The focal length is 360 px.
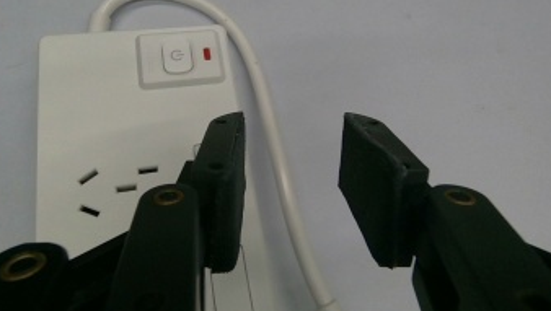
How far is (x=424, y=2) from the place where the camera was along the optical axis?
232 mm

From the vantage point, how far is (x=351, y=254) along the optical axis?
175 millimetres

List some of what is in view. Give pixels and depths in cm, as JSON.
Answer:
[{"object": "flat white plastic power strip", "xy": [119, 147], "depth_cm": 14.7}, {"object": "small red indicator", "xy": [206, 52], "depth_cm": 16.4}]

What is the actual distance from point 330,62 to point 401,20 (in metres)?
0.062

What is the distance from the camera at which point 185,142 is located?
0.152 metres

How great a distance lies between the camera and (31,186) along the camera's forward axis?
6.25 inches

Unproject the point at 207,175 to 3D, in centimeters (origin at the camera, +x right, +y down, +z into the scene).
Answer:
(-1.5, 0.4, 7.9)

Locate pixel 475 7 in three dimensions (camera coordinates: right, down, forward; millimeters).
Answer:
(136, -101, 238)

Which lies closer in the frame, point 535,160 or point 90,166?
point 90,166

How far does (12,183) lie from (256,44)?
0.140 meters

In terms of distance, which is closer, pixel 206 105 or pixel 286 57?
pixel 206 105

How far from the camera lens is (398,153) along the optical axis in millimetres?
84

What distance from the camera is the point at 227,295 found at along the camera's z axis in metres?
0.136

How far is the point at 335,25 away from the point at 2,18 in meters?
0.184

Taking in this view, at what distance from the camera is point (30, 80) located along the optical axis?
0.172 m

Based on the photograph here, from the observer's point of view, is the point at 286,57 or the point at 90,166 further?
the point at 286,57

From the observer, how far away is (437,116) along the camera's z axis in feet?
0.678

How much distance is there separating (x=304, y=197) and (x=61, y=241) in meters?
0.106
